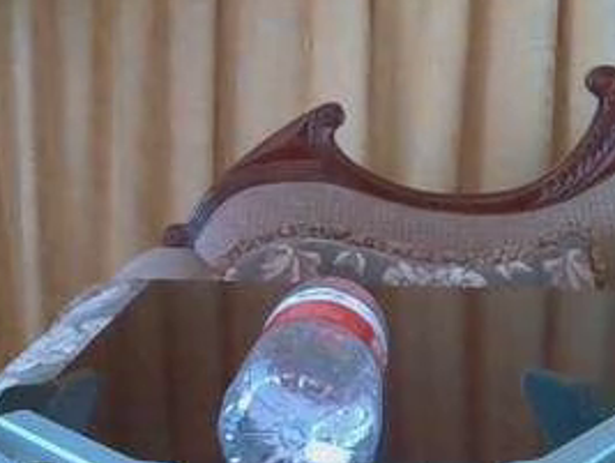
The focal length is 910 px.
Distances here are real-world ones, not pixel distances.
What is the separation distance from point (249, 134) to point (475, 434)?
6.553 ft

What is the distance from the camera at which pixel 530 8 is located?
229.8 centimetres

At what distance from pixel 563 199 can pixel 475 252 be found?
25.2 centimetres

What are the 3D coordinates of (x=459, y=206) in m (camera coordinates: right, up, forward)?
(0.307, 0.053, 1.856)

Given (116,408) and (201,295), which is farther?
(201,295)

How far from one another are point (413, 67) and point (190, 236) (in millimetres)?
844

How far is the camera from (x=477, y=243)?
1.755 metres

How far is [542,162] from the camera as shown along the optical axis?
91.74 inches

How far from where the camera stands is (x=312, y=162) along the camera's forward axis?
6.105 ft

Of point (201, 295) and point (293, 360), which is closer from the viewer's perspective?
point (293, 360)

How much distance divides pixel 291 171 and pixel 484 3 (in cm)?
82.0

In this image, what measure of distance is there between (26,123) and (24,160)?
0.325 feet

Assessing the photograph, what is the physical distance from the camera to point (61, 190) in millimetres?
2454

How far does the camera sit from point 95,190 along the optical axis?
2474mm

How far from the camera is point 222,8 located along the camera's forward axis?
7.733ft

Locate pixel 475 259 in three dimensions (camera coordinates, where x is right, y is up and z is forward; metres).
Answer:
(0.310, -0.049, 1.701)

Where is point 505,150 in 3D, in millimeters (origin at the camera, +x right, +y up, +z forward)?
(514, 212, 2377)

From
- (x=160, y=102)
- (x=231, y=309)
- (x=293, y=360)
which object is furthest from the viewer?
(x=160, y=102)

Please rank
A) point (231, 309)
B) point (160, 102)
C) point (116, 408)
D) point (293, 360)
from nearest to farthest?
point (293, 360), point (116, 408), point (231, 309), point (160, 102)

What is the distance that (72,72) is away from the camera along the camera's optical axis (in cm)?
239.8

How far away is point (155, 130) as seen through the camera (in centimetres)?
242.8

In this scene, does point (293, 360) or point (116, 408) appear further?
point (116, 408)

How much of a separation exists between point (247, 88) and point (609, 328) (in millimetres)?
1882
